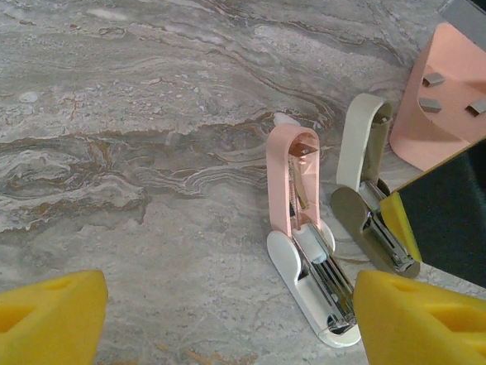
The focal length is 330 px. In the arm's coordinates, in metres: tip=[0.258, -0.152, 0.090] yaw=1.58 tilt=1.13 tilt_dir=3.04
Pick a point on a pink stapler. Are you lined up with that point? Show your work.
Pink stapler: pixel (303, 241)
Spot straight below the gripper: (195, 339)
Error right in the picture ≈ 0.052 m
Error up in the picture ≈ 0.046 m
Picture right, in the arm's axes = (cos(yaw), sin(yaw)) = (cos(1.58), sin(1.58)) = (-0.009, 1.000)
Picture up, in the arm's axes = (-sin(yaw), cos(yaw)) = (-1.000, -0.009)
Move = error right * picture right + error up * picture up = 0.052 * (-0.009, 1.000) + 0.046 * (-1.000, -0.009) = (-0.046, 0.052) m
Target = tip + move = (0.258, -0.152) + (-0.046, 0.052) = (0.212, -0.100) m
Length of the move = sqrt((-0.046)^2 + 0.052^2) = 0.069 m
Lined up (within 0.02 m)? 0.069 >= 0.02, so no
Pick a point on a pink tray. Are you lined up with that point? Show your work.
Pink tray: pixel (440, 138)
Spot straight below the gripper: (195, 339)
Error right in the picture ≈ 0.159 m
Error up in the picture ≈ 0.124 m
Picture right, in the arm's axes = (cos(yaw), sin(yaw)) = (cos(1.58), sin(1.58)) = (-0.009, 1.000)
Picture up, in the arm's axes = (-sin(yaw), cos(yaw)) = (-1.000, -0.009)
Move = error right * picture right + error up * picture up = 0.159 * (-0.009, 1.000) + 0.124 * (-1.000, -0.009) = (-0.125, 0.158) m
Target = tip + move = (0.258, -0.152) + (-0.125, 0.158) = (0.133, 0.006) m
Length of the move = sqrt((-0.125)^2 + 0.158^2) = 0.201 m
Lined up (within 0.02 m)? 0.201 >= 0.02, so no
